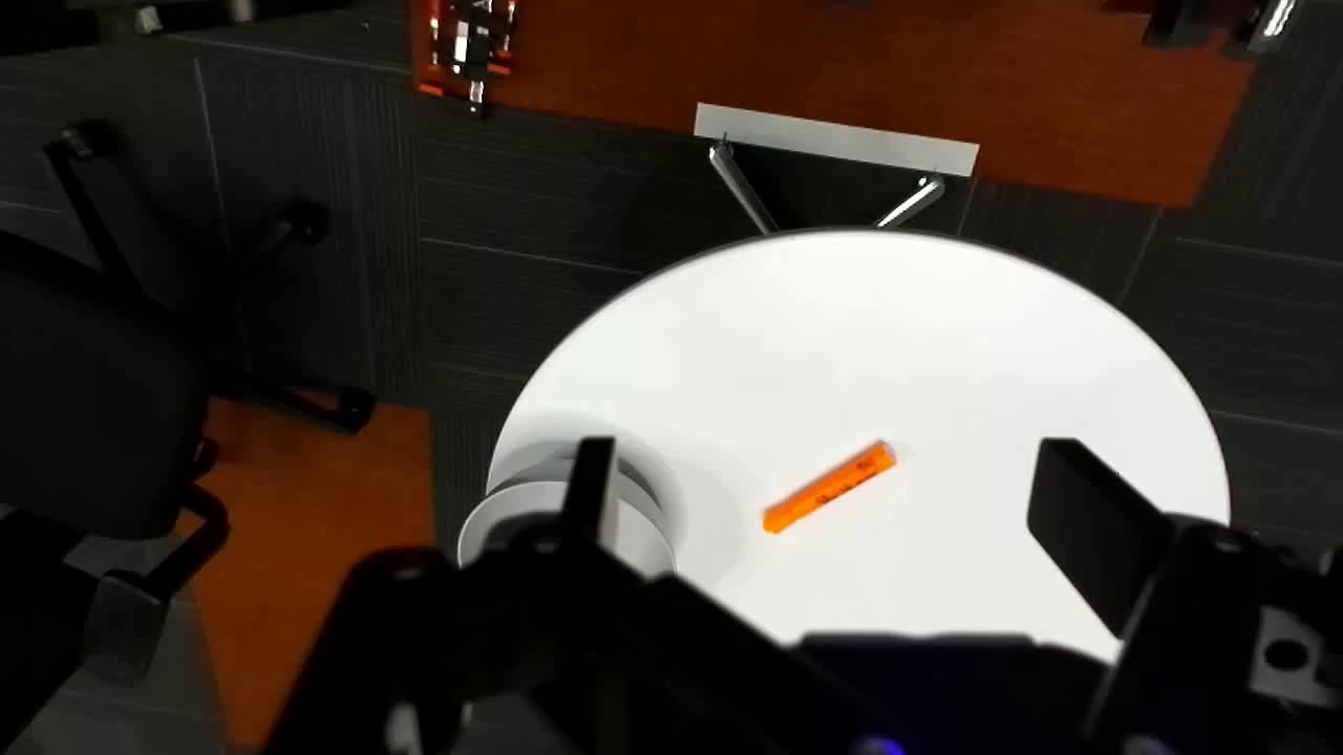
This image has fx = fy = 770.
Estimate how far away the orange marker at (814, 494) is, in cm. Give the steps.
Physical size ~ 11.6 cm
Opposite edges: (763, 525), (891, 450)
Size in pixels = sqrt((891 - 763)**2 + (525 - 450)**2) = 148 px
Distance = focal length * physical size / size in pixels = 770 * 11.6 / 148 = 60.4 cm
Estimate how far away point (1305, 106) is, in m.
1.12
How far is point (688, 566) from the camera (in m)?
0.67
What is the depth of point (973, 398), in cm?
55.5
